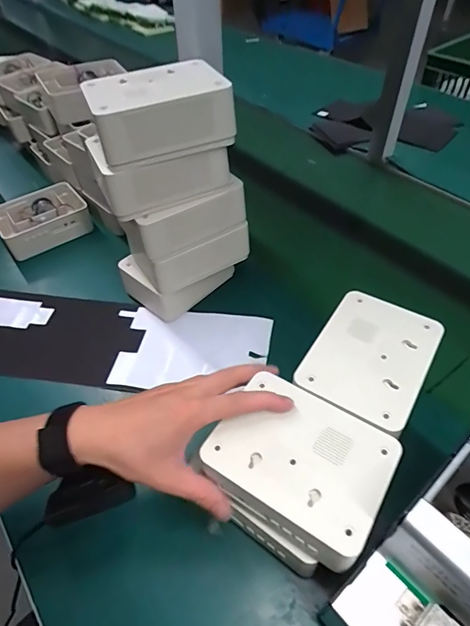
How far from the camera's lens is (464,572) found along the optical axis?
0.245 meters

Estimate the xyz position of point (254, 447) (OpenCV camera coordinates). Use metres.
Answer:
(0.016, 0.111, 0.337)

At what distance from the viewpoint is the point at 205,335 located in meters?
0.564

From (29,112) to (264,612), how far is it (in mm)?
864

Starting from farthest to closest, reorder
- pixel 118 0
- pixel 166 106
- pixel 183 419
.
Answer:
1. pixel 118 0
2. pixel 166 106
3. pixel 183 419

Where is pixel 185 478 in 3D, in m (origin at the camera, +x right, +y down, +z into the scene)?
(-0.039, 0.131, 0.324)

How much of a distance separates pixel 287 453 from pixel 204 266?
278 mm

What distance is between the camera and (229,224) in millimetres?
512

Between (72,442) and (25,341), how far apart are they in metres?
0.295

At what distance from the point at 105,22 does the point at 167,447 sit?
6.077 ft

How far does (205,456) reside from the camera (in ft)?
1.092

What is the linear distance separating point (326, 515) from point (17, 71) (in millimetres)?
1020

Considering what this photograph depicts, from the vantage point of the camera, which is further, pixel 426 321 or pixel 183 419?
pixel 426 321

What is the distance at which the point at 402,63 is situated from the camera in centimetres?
71.5

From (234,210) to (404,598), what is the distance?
410 mm

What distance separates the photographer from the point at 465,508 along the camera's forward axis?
34.6cm

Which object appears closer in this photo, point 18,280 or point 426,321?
point 426,321

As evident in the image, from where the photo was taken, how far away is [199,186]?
46.3 cm

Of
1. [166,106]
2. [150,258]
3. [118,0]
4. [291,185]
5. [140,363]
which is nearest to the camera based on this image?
[166,106]

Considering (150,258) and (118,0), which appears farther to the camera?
(118,0)

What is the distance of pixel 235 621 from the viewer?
1.157 feet

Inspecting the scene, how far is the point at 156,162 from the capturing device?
1.395 ft

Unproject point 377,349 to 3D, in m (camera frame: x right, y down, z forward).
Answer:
(0.136, 0.035, 0.393)
